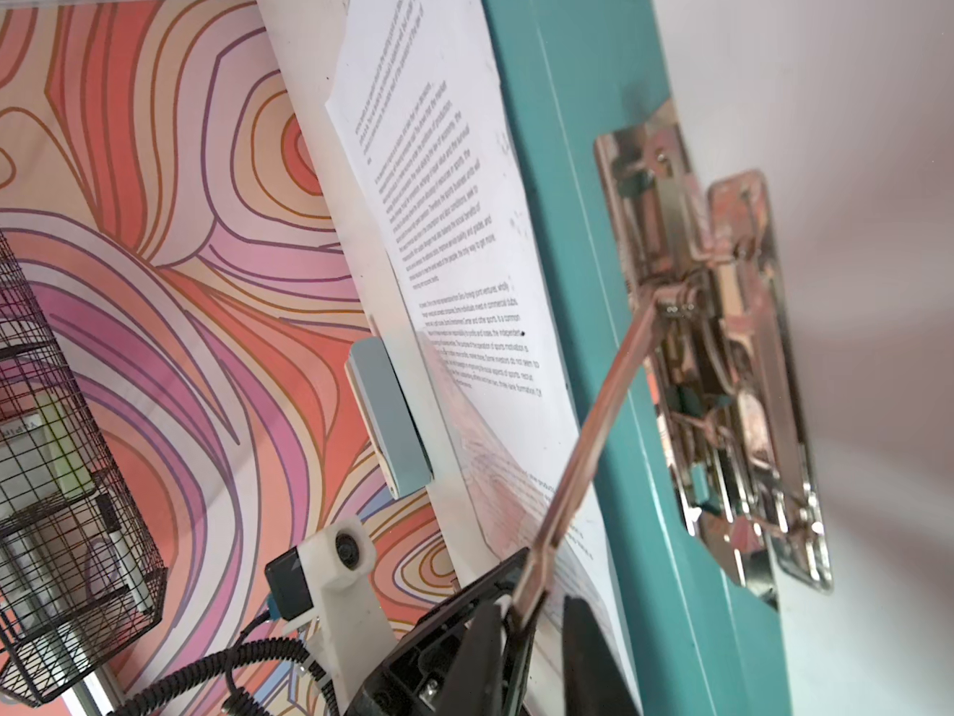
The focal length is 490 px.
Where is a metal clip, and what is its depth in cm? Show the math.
Pixel: (723, 367)
Opposite edges: (666, 103), (776, 608)
Apparent size = √((776 − 666)² + (608 − 103)²) = 517 px
Physical size ≈ 9.5 cm
Depth = focal length × physical size / apparent size = 490 × 9.5 / 517 = 9.0 cm
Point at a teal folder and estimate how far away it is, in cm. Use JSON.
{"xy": [578, 143], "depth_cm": 10.9}
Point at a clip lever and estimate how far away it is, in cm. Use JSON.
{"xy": [591, 436], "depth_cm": 9.6}
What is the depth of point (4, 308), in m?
0.449
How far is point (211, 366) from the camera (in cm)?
54.3
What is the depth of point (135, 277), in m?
0.511
